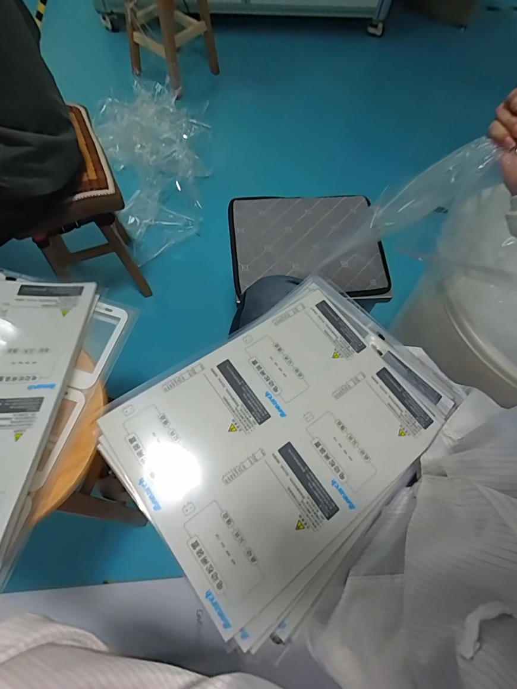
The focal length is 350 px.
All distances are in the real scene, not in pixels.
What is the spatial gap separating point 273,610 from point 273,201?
0.762m

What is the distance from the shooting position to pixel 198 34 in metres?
1.559

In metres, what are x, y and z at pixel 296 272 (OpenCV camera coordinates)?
(0.082, -0.155, 0.747)

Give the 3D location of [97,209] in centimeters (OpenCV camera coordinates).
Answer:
(-37.1, -31.2, 79.7)

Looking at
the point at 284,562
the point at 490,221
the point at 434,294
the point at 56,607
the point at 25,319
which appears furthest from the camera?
the point at 56,607

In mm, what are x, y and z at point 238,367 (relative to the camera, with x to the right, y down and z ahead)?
(-28, 32, 478)

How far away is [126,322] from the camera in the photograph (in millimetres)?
532

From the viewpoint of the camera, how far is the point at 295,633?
1.199 feet

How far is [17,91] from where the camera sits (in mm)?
563

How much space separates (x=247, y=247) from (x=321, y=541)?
22.39 inches

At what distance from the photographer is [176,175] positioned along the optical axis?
55.05 inches

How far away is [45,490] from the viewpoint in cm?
43.2

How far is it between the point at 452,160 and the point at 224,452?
463mm

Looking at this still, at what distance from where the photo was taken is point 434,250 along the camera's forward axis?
22.52 inches

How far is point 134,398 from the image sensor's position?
437mm

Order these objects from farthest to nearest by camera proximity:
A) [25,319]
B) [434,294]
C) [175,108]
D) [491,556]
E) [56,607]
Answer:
1. [175,108]
2. [56,607]
3. [434,294]
4. [25,319]
5. [491,556]

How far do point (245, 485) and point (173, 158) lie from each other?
1448 millimetres

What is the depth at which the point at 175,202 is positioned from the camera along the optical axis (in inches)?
54.65

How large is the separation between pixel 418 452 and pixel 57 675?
1.415 ft

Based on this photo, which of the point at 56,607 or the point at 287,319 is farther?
the point at 56,607

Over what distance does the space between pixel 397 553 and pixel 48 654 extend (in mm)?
353

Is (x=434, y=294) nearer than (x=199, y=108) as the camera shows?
Yes
